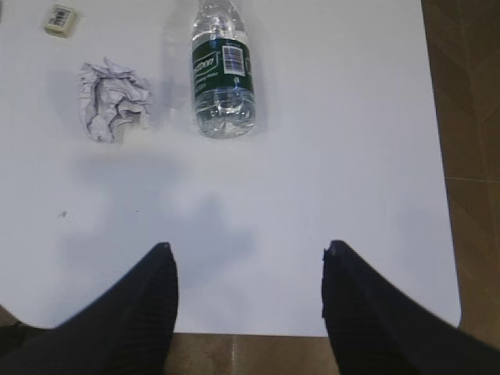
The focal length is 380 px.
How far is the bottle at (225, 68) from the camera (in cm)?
38.0
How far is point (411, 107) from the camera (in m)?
0.450
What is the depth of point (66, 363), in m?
0.062
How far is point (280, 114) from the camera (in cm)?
42.5
